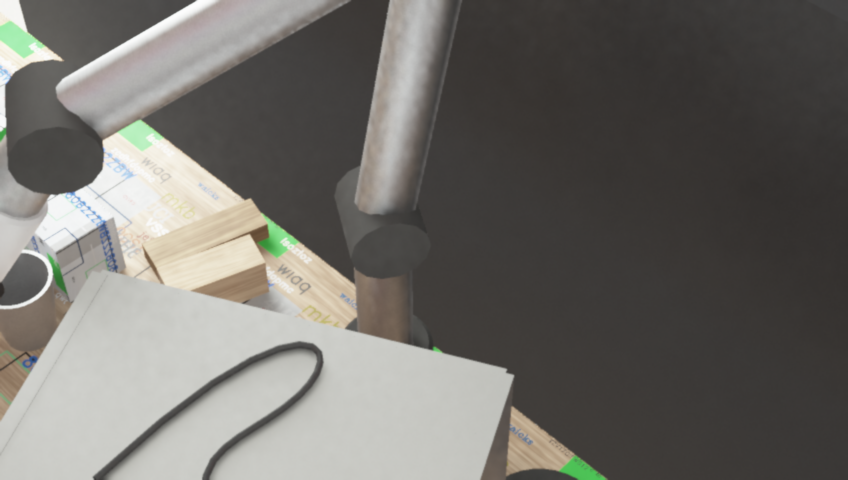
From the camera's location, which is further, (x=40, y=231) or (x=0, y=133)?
(x=0, y=133)

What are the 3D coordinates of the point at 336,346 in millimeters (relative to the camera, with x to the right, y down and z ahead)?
(-56, 68, 890)

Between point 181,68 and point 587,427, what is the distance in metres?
0.716

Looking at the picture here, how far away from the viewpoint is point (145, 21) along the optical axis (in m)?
1.714

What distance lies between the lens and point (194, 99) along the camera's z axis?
1737 mm

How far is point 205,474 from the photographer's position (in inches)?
32.35

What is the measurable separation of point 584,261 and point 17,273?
527mm

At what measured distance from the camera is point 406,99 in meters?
1.011

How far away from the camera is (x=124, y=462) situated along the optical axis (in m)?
0.832

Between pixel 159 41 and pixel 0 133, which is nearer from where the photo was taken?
pixel 159 41

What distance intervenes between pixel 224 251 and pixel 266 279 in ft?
0.157

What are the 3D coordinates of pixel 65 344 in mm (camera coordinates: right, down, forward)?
(-228, 66, 890)

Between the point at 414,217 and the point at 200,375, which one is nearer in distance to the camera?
the point at 200,375

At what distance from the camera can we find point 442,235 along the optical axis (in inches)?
58.40

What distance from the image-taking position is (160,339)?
89.3 centimetres

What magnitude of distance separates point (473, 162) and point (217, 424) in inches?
22.51

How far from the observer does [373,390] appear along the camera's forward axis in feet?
2.844
